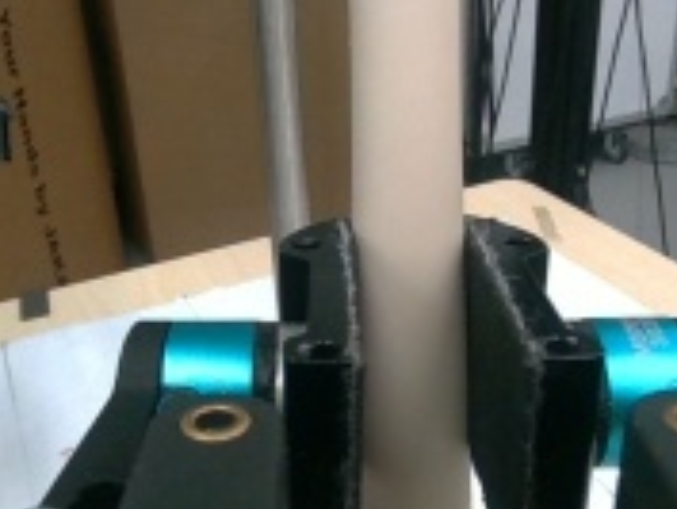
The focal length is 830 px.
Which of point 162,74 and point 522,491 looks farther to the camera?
point 162,74

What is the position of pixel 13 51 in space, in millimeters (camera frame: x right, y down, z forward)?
(-587, -366, 1487)

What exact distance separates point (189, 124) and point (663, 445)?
6.073 ft

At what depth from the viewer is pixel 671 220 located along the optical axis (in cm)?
218.9

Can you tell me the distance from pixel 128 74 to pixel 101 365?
133.2cm

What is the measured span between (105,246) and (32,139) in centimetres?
39.5

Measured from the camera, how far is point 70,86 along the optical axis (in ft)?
5.620

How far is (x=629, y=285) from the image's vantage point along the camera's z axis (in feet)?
1.918

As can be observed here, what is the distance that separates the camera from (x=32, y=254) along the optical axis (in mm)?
1587

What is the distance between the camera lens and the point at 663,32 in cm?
248.2

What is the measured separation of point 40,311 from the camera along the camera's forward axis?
23.71 inches

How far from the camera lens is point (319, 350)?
0.243ft

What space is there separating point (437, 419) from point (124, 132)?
1.852m

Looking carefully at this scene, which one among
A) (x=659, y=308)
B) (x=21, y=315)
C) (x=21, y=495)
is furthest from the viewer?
(x=21, y=315)

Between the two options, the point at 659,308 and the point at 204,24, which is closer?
the point at 659,308

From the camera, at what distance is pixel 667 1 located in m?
2.442

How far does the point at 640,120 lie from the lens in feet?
8.758

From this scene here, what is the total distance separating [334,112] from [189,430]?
6.475ft

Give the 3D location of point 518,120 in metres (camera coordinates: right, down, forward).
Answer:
(0.465, -0.347, 2.169)

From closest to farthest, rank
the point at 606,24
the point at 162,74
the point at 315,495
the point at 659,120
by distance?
the point at 315,495 → the point at 162,74 → the point at 606,24 → the point at 659,120

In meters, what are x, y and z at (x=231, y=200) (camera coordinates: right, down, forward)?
(-0.257, -0.128, 1.987)

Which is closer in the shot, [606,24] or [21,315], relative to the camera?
[21,315]
